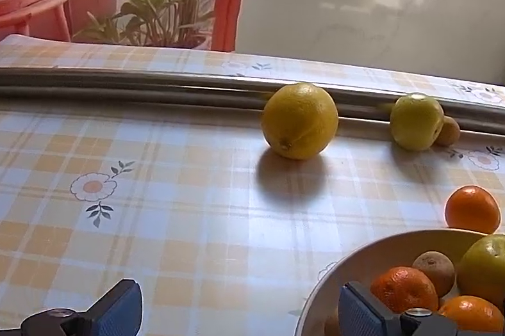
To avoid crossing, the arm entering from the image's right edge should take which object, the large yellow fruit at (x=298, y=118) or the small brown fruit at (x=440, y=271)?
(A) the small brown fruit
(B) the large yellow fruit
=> A
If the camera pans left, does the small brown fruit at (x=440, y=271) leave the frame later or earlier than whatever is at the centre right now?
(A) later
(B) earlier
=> B
